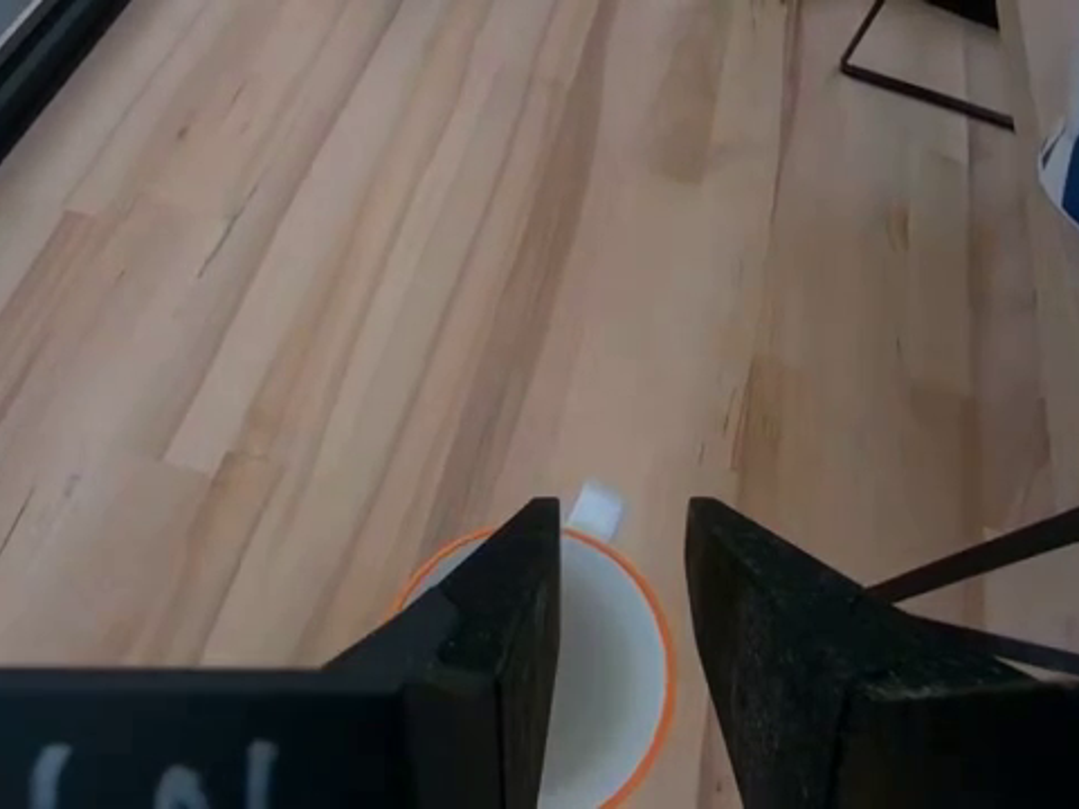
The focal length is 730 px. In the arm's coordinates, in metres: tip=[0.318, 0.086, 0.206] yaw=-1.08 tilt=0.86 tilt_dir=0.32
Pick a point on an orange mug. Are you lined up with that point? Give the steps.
Orange mug: pixel (599, 661)
Where the gripper would land if lowered vertically: (498, 710)
Error right in the image ≈ 0.021 m
Error up in the image ≈ 0.003 m
Image right, in the arm's axes = (cos(yaw), sin(yaw)) = (cos(-1.08), sin(-1.08)) = (0.471, -0.882)
Image up, in the arm's axes = (-sin(yaw), cos(yaw)) = (0.882, 0.471)
Move = error right × image right + error up × image up = 0.021 × (0.471, -0.882) + 0.003 × (0.882, 0.471) = (0.013, -0.017) m
Goal = tip + move = (0.318, 0.086) + (0.013, -0.017) = (0.331, 0.069) m
Distance to move = √(0.013² + (-0.017)²) = 0.021 m
Lined up (within 0.02 m)? 0.021 ≥ 0.02, so no
